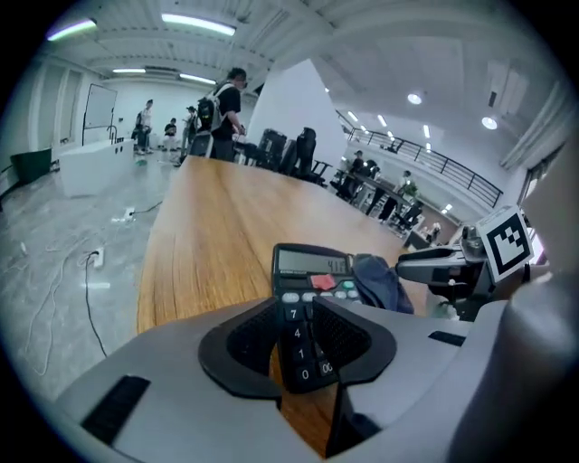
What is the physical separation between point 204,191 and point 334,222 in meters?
0.408

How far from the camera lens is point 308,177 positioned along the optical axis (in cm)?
227.7

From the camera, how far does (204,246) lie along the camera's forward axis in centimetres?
17.0

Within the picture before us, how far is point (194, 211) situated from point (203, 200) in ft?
0.173

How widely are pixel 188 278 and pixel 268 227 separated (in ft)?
0.570

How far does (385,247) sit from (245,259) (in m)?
0.511

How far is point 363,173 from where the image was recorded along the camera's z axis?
2270 mm

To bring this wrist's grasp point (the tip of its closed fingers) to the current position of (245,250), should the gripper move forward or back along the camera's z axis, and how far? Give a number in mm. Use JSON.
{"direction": "forward", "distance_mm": 88}

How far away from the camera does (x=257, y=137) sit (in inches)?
106.27

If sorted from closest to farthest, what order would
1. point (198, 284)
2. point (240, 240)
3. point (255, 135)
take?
point (198, 284) < point (240, 240) < point (255, 135)

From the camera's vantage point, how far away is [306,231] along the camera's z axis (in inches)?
12.83

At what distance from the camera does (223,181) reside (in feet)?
1.339

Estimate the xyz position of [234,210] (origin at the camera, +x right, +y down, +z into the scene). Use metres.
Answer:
(-0.126, -0.043, 0.280)

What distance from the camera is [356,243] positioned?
1.254 feet

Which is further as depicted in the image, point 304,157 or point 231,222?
point 304,157

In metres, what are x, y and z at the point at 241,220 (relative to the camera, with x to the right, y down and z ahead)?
(-0.102, -0.019, 0.259)

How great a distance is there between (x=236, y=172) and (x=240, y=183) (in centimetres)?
16.2

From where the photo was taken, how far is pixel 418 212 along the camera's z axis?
3248mm

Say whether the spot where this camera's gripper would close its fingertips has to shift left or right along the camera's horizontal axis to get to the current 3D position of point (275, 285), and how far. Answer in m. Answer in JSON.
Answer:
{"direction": "left", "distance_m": 0.024}

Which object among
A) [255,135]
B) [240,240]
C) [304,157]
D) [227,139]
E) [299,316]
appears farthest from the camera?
[255,135]

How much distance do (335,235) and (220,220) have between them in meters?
0.286

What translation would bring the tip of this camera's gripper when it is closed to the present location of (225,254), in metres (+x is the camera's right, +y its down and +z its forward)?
(-0.100, -0.020, 0.065)

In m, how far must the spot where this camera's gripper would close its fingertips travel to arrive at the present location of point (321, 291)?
0.023

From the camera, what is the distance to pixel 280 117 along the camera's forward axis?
2.723 metres

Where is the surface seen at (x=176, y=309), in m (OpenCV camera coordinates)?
(-0.107, 0.074, 0.093)

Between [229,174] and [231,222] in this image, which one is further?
[229,174]

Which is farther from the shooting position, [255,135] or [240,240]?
[255,135]
